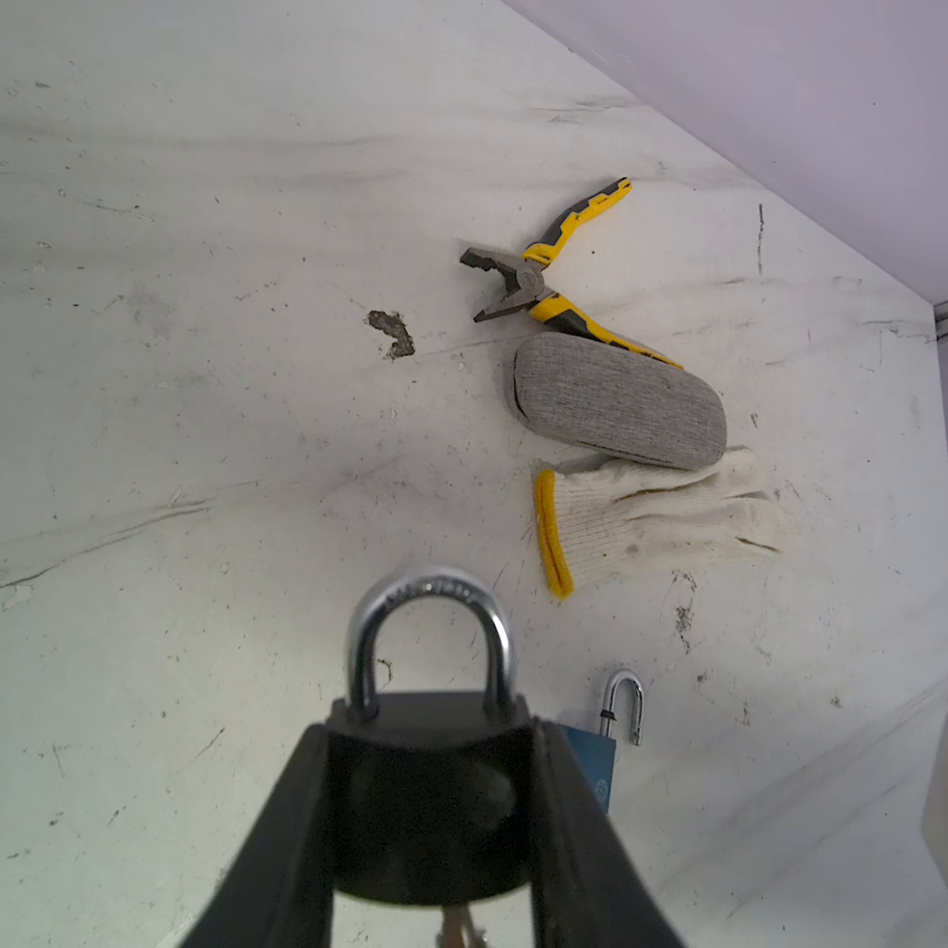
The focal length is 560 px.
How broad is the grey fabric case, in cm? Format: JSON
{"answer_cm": 6.0}
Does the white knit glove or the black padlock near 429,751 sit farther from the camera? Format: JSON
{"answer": "white knit glove"}
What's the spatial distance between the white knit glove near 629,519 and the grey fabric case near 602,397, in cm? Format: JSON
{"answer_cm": 7.5}
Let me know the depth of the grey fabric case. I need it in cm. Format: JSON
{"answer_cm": 32.7}
